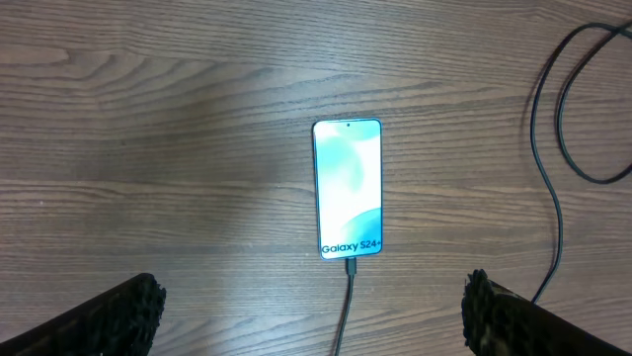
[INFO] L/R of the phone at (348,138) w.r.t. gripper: right
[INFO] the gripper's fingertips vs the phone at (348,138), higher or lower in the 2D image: lower
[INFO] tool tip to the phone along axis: 258 mm
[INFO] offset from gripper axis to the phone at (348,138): right 34 mm / down 42 mm
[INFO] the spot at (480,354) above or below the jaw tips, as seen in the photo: below
